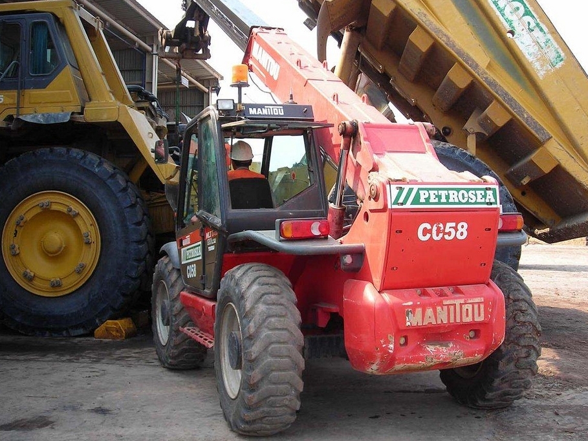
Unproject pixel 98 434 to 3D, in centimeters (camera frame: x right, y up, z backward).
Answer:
(-115, -126, -393)

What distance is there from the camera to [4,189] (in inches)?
272

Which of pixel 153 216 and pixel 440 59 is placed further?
pixel 153 216

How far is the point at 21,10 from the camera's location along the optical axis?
283 inches

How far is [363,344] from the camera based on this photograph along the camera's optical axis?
11.9 feet

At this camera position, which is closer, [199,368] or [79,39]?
[199,368]

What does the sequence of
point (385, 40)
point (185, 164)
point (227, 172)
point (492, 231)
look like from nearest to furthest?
point (492, 231), point (227, 172), point (185, 164), point (385, 40)

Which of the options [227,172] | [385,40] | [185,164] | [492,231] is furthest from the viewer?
[385,40]

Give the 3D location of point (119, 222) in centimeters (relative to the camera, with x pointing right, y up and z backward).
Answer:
(-177, -2, -675)

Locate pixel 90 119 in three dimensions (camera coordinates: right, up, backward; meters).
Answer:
(-2.14, 1.07, -7.04)

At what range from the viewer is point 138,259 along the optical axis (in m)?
6.68

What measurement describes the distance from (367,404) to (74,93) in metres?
4.63

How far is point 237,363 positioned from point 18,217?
3.95 meters

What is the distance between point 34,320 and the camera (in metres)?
6.78

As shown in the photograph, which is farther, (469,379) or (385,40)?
(385,40)

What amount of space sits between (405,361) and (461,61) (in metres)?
3.40

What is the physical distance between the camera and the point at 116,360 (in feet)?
19.3

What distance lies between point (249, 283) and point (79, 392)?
1.82 metres

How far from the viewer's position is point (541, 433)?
3.94 m

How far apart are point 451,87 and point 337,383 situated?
305cm

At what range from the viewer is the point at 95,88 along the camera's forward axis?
7290 mm

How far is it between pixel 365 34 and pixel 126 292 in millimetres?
3673

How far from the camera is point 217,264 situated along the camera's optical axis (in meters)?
4.57
